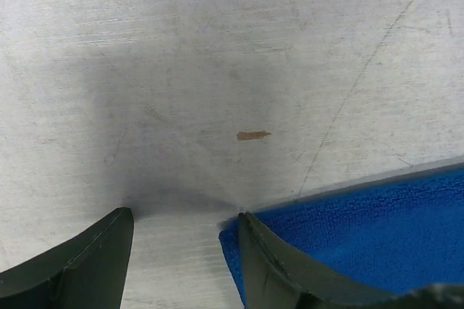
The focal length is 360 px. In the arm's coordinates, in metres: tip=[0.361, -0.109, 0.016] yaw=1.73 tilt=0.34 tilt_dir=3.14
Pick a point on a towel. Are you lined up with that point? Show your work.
Towel: pixel (404, 234)
Going straight down, the gripper lands at: (183, 213)
Gap right in the picture ~ 0.099 m
Gap up in the picture ~ -0.013 m
Picture right, in the arm's axes = (cos(yaw), sin(yaw)) = (cos(1.73), sin(1.73)) = (-0.159, 0.987)
Picture up, in the arm's axes = (-sin(yaw), cos(yaw)) = (-0.987, -0.159)
Move = gap right * picture right + gap up * picture up = 0.099 * (-0.159, 0.987) + (-0.013) * (-0.987, -0.159) = (-0.003, 0.100) m
New position = tip + move = (0.361, -0.109) + (-0.003, 0.100) = (0.358, -0.009) m
Length of the move = sqrt((-0.003)**2 + 0.100**2) = 0.100 m
Lined up (within 0.02 m)? 0.100 >= 0.02, so no
